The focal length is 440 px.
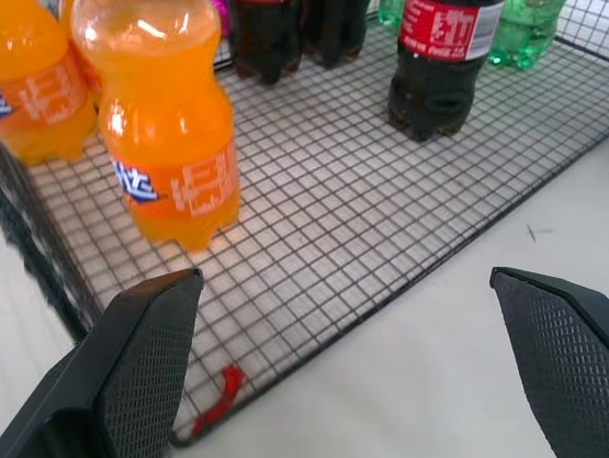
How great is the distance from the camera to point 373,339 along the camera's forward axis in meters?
0.218

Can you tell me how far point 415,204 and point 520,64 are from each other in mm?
221

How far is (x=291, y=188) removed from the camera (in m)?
0.290

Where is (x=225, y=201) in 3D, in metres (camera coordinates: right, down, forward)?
(-0.042, -0.015, 0.234)

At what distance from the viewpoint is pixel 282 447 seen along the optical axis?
0.184m

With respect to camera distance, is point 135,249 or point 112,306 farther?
point 135,249

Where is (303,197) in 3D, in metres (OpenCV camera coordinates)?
(-0.001, -0.021, 0.285)

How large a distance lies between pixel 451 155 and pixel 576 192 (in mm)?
88

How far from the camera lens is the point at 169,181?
0.664ft

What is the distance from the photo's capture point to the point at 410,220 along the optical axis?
10.76 inches

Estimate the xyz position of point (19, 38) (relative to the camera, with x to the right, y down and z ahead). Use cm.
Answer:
(-15.5, -10.3, 23.5)

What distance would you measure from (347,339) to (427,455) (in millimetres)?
63

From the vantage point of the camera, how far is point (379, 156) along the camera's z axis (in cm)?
31.4

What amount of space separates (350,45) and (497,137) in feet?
0.483

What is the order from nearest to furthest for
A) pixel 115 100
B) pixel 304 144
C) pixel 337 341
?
pixel 115 100
pixel 337 341
pixel 304 144

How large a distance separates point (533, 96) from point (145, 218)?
1.108 ft

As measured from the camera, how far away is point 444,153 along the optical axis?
1.047 ft

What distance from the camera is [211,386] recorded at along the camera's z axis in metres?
0.201

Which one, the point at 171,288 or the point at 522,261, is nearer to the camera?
the point at 171,288

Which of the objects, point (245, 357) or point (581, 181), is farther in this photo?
point (581, 181)

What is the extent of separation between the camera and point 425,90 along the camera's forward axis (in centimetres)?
29.5

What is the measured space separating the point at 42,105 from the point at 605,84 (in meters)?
0.456

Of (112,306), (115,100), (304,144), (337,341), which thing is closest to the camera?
(112,306)
